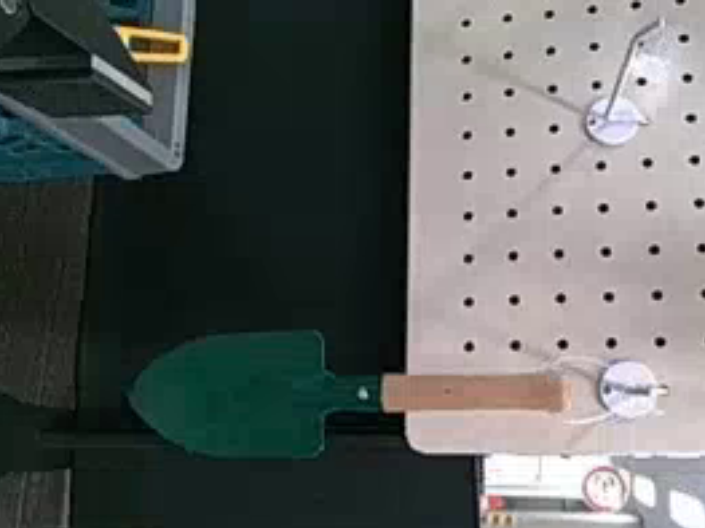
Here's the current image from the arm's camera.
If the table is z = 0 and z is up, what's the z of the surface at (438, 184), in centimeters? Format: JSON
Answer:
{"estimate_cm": 3.1}
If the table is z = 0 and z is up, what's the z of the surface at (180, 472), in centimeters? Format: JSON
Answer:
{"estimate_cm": 0.0}
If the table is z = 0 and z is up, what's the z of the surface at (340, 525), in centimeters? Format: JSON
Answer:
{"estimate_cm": 0.0}
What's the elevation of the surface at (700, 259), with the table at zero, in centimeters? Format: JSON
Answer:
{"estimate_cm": 4.4}
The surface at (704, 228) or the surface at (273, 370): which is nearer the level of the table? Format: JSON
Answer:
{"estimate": "surface at (704, 228)"}
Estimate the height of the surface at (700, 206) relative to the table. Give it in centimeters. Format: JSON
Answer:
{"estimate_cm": 3.9}
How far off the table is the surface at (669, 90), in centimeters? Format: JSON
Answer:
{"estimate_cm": 3.6}
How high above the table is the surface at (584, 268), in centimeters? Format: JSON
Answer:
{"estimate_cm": 4.0}
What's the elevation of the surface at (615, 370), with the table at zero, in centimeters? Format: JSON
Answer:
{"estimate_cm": 4.9}
